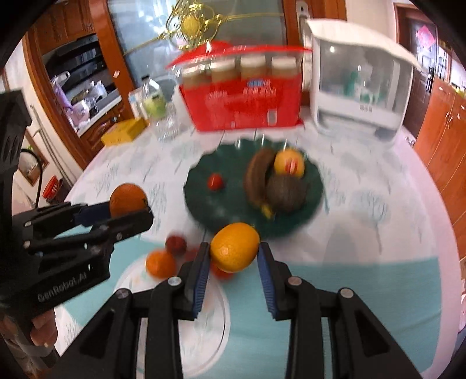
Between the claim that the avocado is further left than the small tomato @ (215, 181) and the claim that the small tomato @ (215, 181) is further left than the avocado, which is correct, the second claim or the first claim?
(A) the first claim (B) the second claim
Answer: (B) the second claim
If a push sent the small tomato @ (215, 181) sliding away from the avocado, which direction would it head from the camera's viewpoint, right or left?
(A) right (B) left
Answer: (B) left
